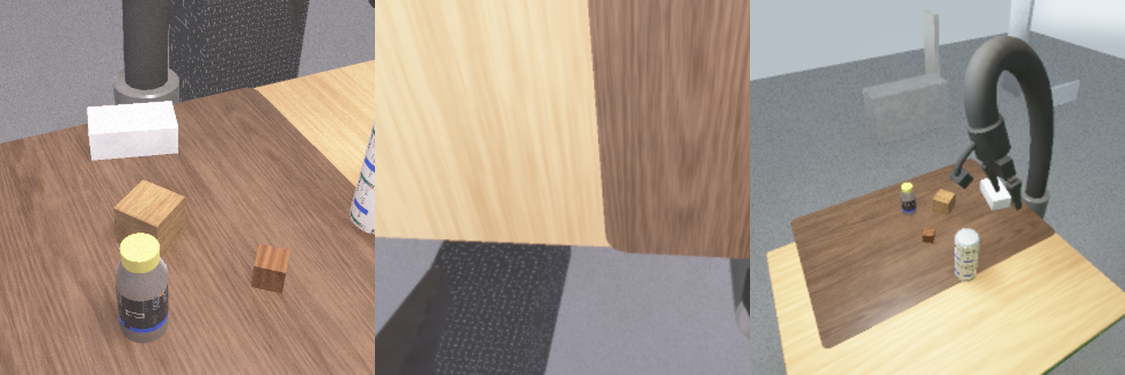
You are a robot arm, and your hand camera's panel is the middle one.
1. Please compare the surface at (475, 258) and the surface at (489, 219) and say which is nearer to the camera.
The surface at (489, 219)
2. If you measured from the camera, would the surface at (633, 171) or the surface at (563, 19) be closer?
The surface at (563, 19)
3. How far does the surface at (456, 161) lie from the point of view of this shot (cm)? Round it. Don't use digits.
Thirty-five centimetres
4. The surface at (524, 76) vs the surface at (505, 163): is the first one nearer the camera? (yes/no)
Yes
5. Work out how far the surface at (505, 163) is from the surface at (456, 161). Give it in cm. Round it. Don't use digits.
Four centimetres
